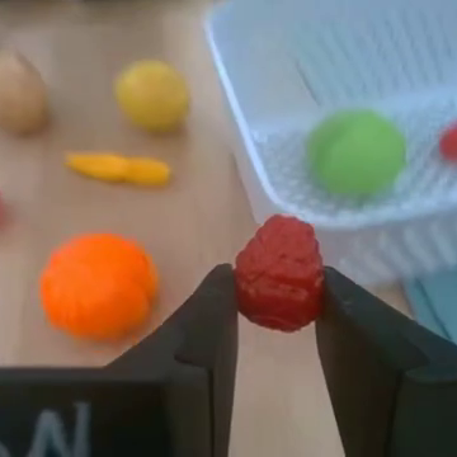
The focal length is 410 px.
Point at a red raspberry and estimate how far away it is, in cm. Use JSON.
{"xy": [279, 274], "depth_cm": 9.1}
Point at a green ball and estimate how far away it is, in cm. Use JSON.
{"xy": [357, 151], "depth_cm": 21.4}
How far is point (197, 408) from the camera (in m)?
0.057
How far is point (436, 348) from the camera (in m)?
0.066
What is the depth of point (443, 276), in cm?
21.1
